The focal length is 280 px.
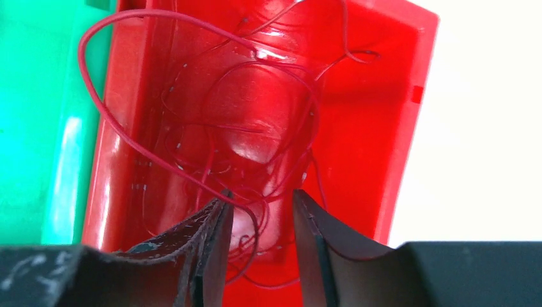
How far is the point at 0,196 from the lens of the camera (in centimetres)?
14.2

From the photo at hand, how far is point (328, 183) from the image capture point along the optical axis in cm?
15.8

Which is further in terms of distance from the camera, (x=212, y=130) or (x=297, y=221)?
(x=212, y=130)

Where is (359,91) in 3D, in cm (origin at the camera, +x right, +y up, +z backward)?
(4.6, 3.3, -14.2)

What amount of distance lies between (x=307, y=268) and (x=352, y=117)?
80 mm

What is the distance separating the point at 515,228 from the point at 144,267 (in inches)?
13.69

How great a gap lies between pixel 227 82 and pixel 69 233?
113 millimetres

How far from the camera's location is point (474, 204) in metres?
0.247

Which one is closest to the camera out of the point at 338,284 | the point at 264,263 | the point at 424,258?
the point at 424,258

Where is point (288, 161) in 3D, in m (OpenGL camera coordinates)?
(0.012, -0.004, -0.187)

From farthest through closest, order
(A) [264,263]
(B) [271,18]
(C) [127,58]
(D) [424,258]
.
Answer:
(A) [264,263], (B) [271,18], (C) [127,58], (D) [424,258]

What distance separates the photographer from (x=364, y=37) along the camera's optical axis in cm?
12.7

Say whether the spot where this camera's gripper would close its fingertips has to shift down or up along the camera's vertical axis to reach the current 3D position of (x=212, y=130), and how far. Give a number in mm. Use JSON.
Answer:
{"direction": "up", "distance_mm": 35}

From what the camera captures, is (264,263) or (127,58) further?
(264,263)

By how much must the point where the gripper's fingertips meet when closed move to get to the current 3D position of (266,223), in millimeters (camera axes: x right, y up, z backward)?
(1, -26, -38)

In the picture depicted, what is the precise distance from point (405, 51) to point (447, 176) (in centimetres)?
16.0

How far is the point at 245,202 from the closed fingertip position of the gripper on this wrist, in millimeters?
37

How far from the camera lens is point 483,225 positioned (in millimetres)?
254

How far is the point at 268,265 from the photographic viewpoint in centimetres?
18.9

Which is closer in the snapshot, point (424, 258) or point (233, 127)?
point (424, 258)

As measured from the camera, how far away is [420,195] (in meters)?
0.227

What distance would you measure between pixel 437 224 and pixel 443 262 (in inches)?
9.59

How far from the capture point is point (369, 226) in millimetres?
126

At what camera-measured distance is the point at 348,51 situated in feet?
0.472

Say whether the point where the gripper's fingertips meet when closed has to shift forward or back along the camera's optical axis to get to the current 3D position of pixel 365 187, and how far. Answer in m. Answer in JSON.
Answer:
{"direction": "back", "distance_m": 0.018}

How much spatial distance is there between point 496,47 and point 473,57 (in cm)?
2.7

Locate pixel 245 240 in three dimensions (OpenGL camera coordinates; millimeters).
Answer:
(-17, -57, -184)
